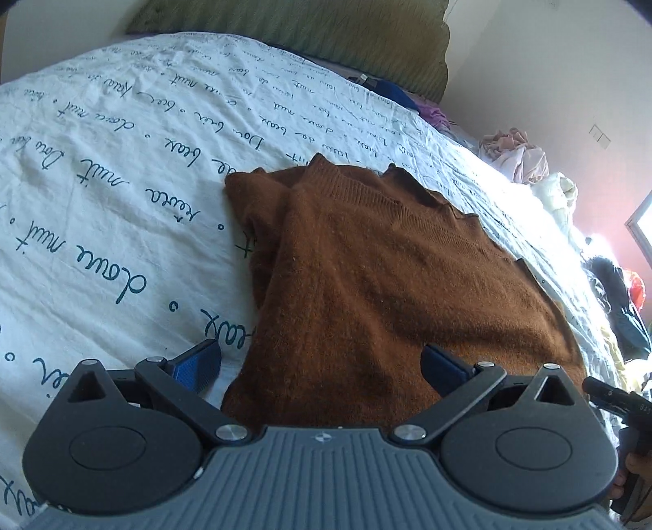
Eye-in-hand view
the white bed sheet at 102,171 range from camera - 162 mm
depth reading for the surface at 236,293 - 163 mm
camera-to-surface at 115,312 distance - 121 mm
the surface at 310,308 range from camera - 148 mm
Euclidean the surface at 551,137–the white bed sheet at 102,171 - 2429 mm
depth at the surface at 551,137 - 1532 mm
viewer distance to the surface at 260,97 - 359 mm
depth to the surface at 368,113 - 531 mm
